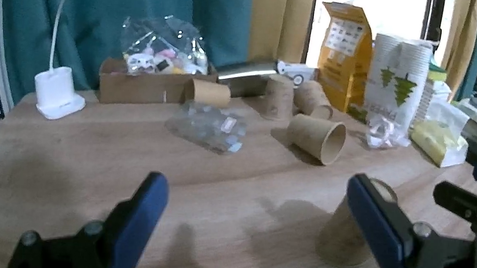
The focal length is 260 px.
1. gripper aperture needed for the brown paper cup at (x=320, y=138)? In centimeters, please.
Roughly 6.0 centimeters
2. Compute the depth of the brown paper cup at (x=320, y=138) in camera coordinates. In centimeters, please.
Roughly 38.2 centimeters
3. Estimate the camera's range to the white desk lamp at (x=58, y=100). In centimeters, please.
Roughly 40.5 centimeters
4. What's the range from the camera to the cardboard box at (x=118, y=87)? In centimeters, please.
Roughly 47.4 centimeters
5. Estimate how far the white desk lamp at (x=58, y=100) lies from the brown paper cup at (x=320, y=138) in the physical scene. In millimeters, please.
Roughly 507 millimeters
